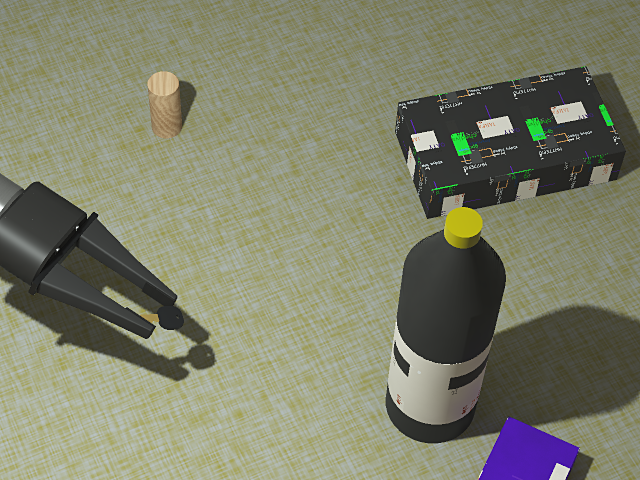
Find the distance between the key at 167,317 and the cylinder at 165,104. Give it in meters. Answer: roughly 0.30m
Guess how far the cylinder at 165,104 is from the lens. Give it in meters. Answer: About 1.64m.
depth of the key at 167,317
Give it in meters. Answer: I'd estimate 1.43m.
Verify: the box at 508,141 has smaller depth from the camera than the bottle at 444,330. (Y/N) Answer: N
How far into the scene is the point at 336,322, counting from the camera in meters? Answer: About 1.57m.
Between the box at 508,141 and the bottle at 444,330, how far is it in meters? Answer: Estimated: 0.37m.
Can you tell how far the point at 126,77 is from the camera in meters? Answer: Close to 1.74m.
